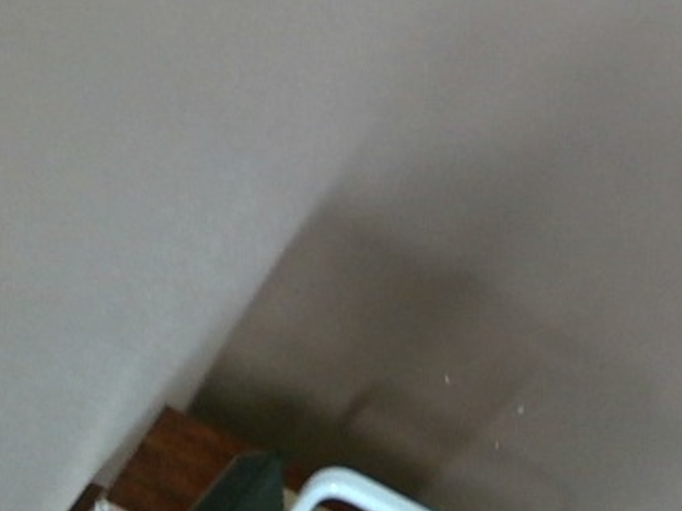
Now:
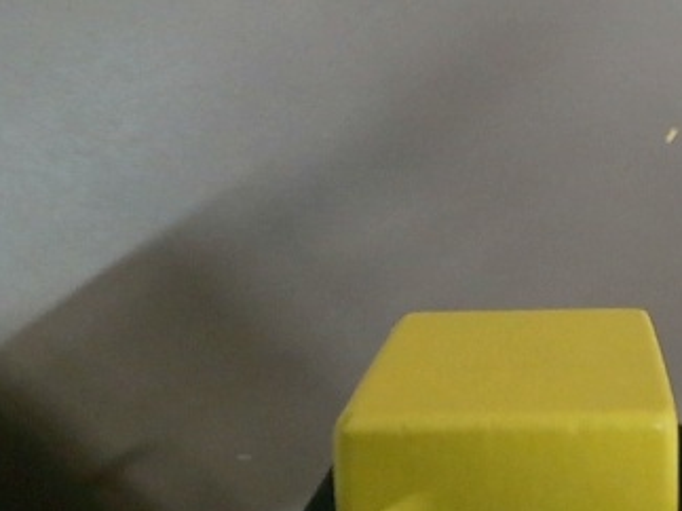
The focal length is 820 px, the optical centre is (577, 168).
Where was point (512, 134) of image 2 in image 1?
[577, 10]
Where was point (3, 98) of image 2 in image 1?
[167, 125]
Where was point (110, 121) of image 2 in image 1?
[254, 115]
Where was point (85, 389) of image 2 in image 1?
[302, 359]
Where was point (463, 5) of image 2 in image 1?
out of view
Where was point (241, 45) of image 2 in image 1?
[337, 12]
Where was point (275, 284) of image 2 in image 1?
[426, 211]
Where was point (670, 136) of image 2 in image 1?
out of view
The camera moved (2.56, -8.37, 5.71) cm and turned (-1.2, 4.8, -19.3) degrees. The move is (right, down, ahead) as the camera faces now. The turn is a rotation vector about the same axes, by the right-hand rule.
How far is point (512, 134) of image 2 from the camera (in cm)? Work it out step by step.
Match in image 1: (577, 10)
Lens distortion: small
Without the rotation = (577, 10) rotated by (1.2, -4.8, 19.3) degrees = (565, -10)
Disparity in y = -10 − 134 = -144 px
Pixels from centre = -10 − 168 = -178 px
Depth = (focal length × move down − pixels from centre × move ahead) / disparity = (820 × (-8.37) − (-178) × 5.71) / (-144) = (-6863.4 − (-1016.38)) / (-144) = -5847.02 / (-144) = 40.6 cm
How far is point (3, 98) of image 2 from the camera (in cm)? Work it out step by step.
Match in image 1: (167, 125)
Lens distortion: too large to triangulate
Estimated depth ≈ 38.9 cm
